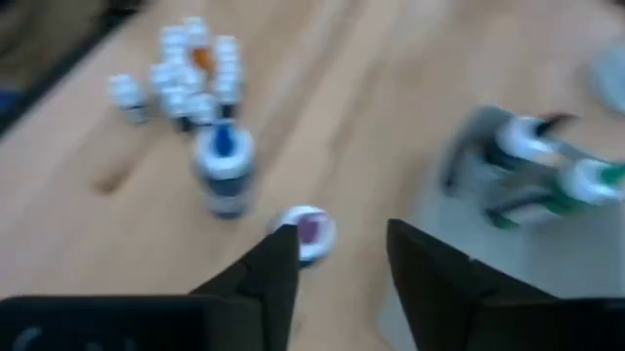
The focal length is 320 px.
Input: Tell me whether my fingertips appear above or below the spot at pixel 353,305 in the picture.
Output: Above
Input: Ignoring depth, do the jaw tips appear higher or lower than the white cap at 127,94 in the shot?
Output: Lower
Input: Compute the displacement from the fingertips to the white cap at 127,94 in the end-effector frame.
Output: Left 14.6 cm, up 3.2 cm and forward 13.9 cm
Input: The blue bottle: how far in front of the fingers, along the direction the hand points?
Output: 5.9 cm
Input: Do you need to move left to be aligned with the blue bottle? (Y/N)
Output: Y
